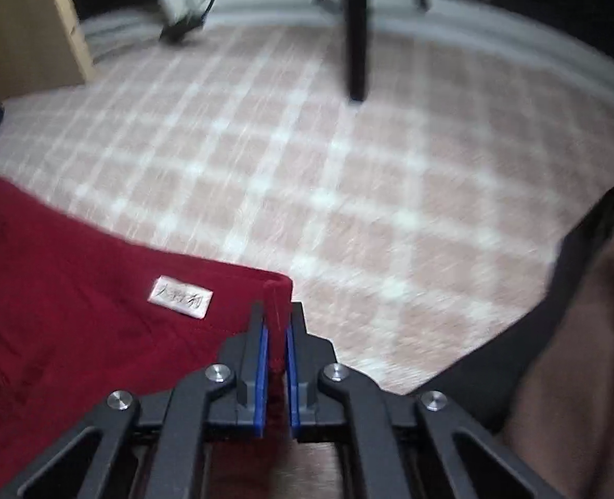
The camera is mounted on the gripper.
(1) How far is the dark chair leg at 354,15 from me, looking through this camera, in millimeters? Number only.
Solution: 181
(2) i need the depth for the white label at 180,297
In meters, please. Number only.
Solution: 0.152
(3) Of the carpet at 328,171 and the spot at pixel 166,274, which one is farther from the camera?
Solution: carpet at 328,171
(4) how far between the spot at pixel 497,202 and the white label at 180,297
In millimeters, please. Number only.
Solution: 190
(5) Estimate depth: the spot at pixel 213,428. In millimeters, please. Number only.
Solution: 61
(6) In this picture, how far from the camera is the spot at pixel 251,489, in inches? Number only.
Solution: 5.0
